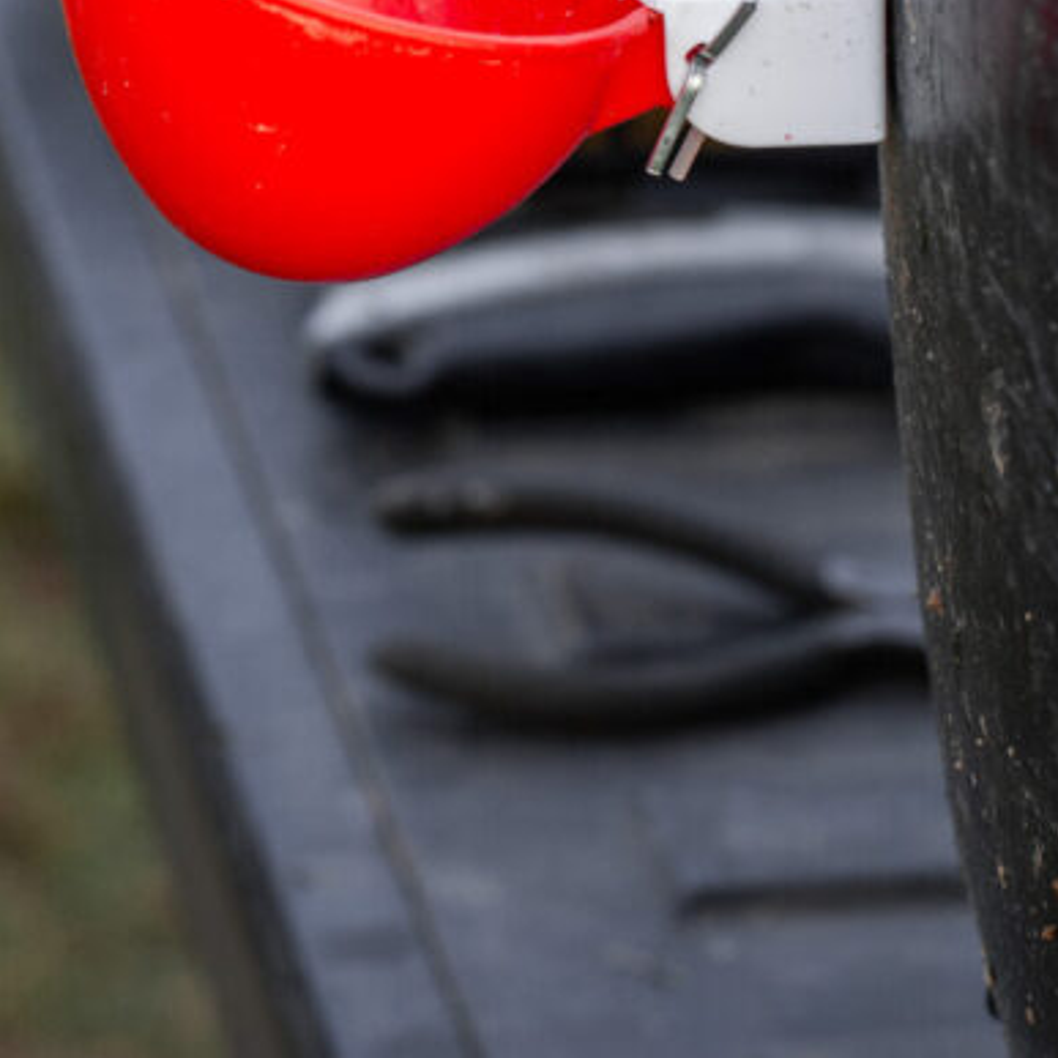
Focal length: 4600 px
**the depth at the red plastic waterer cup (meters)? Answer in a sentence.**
The depth at the red plastic waterer cup is 0.453 meters.

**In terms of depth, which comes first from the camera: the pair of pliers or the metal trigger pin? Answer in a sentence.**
Out of the pair of pliers and the metal trigger pin, closest to the camera is the metal trigger pin.

